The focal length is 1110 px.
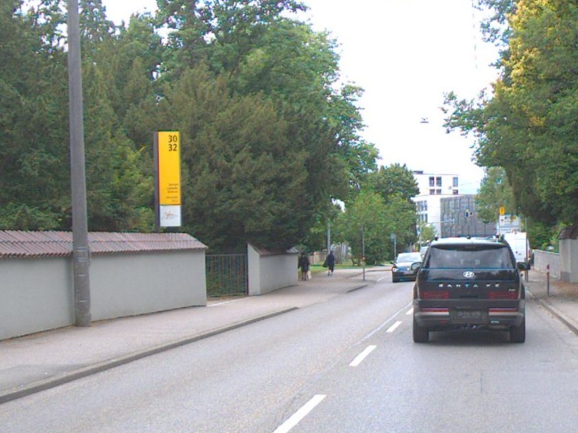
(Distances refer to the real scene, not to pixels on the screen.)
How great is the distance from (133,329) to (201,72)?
2458 centimetres

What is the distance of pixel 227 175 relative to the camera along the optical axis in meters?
42.0

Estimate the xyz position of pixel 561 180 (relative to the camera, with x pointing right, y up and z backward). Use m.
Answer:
(7.51, 0.97, -29.92)

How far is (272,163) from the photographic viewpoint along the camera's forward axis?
47.4 m

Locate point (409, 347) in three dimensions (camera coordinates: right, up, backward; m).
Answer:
(2.03, -2.11, -18.62)

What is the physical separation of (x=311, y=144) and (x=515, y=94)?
13771 millimetres

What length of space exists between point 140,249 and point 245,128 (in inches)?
612

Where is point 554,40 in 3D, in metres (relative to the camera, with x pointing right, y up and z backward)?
(7.24, 4.62, -29.75)

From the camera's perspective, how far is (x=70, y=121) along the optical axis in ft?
86.0

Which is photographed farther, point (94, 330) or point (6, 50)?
point (6, 50)

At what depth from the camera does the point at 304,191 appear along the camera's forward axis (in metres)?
48.0

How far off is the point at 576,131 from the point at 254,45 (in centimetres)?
2594

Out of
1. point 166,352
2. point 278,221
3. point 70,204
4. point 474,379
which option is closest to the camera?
point 474,379

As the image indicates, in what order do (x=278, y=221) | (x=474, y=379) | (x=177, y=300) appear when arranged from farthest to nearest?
(x=278, y=221) → (x=177, y=300) → (x=474, y=379)

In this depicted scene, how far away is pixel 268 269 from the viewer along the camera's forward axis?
44.9 metres

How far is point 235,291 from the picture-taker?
1711 inches

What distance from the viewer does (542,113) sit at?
98.3 ft

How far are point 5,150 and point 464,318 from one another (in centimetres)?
1231

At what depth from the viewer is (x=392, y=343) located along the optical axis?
19411 millimetres

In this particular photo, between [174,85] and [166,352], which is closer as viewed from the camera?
[166,352]

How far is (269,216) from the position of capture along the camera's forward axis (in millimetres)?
42867

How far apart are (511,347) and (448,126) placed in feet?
57.6

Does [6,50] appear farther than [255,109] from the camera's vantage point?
No
